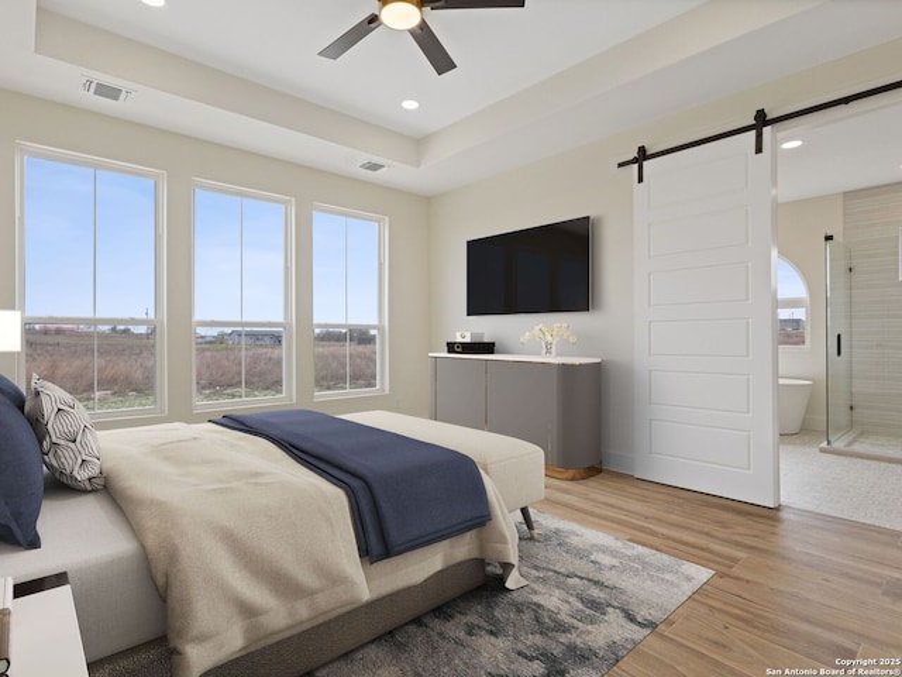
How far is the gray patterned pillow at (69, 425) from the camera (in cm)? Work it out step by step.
Edges: (36, 374), (79, 490)
Real size ≈ 41.9 cm
Size in pixels = √((79 − 36)² + (490 − 374)²) = 124 px
Focal length ≈ 510 px
Distance = focal length × real size / size in pixels = 510 × 41.9 / 124 = 172.3 cm
